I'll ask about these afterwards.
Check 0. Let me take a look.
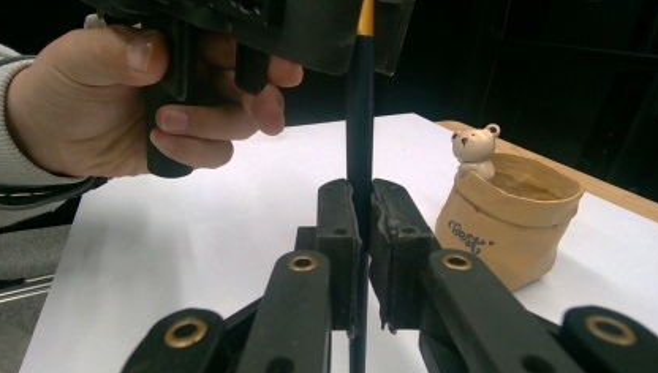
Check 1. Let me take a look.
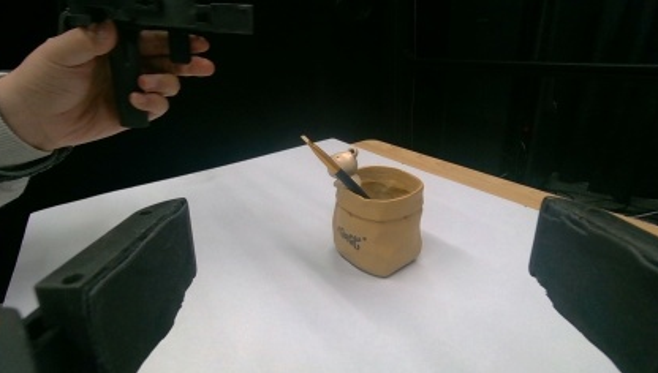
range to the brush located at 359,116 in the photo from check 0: 8.3 centimetres
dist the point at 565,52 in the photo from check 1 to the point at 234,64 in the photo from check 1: 146.1 centimetres
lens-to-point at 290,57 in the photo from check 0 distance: 9.3 centimetres
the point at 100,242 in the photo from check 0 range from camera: 27.6 centimetres
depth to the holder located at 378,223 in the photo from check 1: 28.1 centimetres
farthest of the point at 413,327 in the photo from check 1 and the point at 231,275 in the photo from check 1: The point at 231,275 in the photo from check 1
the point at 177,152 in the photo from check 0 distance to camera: 17.6 centimetres
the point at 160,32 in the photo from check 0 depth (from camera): 13.5 centimetres
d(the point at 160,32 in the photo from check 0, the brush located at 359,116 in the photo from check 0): 10.1 centimetres
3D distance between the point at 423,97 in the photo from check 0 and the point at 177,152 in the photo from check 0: 135.1 centimetres
